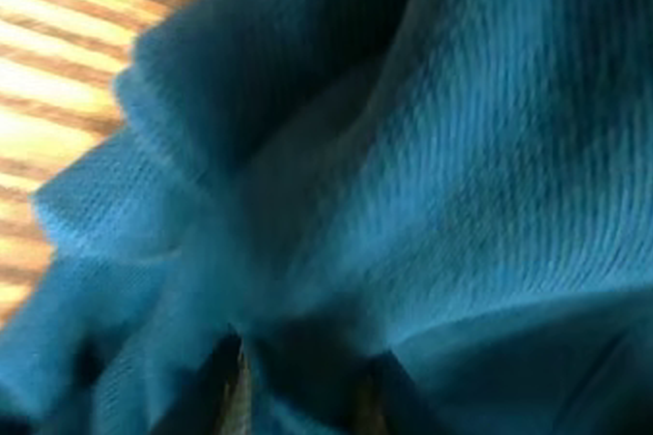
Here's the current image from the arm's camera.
**How far are the tips of the gripper jaws from the blue knit near 559,87?**
5.5 centimetres

